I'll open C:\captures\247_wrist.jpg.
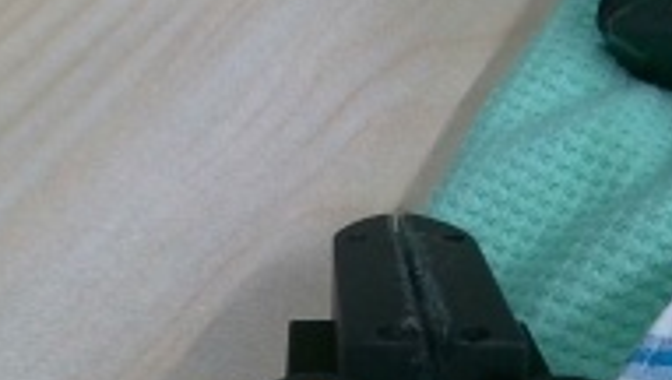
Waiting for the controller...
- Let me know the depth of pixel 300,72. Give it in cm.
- around 13.1cm
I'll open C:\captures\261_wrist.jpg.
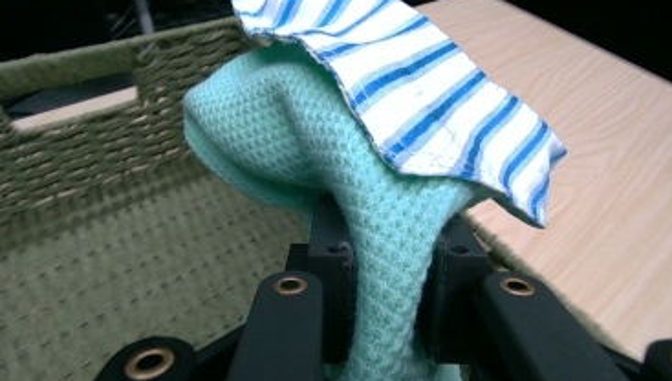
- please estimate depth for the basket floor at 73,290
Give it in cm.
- around 26.8cm
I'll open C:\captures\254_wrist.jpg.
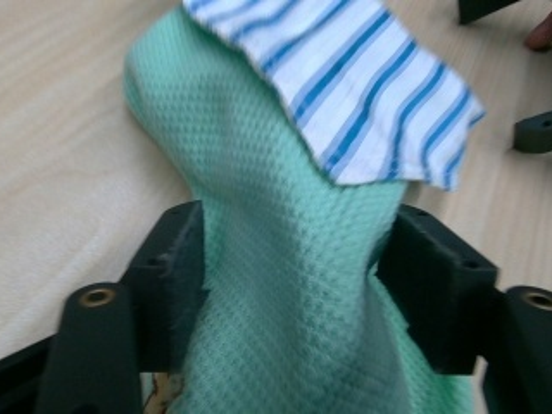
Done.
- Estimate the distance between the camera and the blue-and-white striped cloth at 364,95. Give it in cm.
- around 11.6cm
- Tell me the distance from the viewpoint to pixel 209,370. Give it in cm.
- around 8.3cm
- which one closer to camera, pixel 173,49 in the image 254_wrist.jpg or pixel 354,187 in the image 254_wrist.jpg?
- pixel 354,187 in the image 254_wrist.jpg
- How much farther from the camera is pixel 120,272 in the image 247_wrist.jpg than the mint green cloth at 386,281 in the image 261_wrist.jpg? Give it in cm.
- 3.4cm
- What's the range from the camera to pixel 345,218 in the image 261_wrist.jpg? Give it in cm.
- around 8.8cm
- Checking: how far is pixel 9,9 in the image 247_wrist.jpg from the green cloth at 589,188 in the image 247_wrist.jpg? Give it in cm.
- around 9.9cm
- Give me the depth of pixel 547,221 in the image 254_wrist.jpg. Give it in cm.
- around 17.7cm
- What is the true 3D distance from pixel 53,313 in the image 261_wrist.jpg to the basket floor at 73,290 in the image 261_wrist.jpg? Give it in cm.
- around 1.8cm
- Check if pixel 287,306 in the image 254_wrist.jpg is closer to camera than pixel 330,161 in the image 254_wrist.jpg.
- yes
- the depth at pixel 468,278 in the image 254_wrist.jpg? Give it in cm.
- around 7.1cm
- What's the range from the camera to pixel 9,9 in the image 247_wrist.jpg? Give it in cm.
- around 13.1cm
